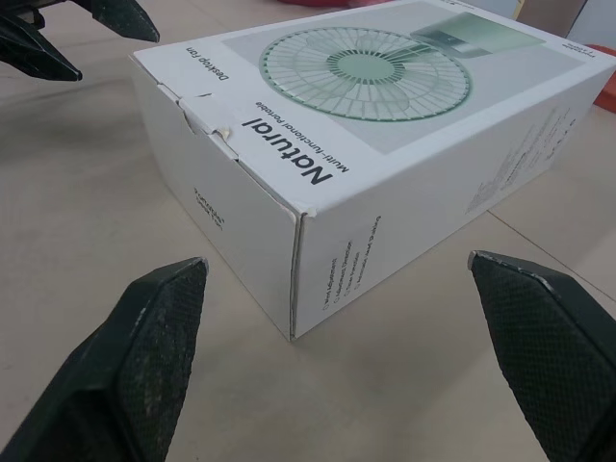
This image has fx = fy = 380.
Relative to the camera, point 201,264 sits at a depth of 9.9 centimeters.
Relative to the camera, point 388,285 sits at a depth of 22.3 centimeters.
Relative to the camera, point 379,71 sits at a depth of 21.0 centimeters.
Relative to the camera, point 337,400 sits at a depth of 17.6 centimeters.
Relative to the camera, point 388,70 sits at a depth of 21.2 centimeters.
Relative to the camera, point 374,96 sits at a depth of 19.3 centimeters.
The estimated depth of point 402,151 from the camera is 16.1 centimeters.
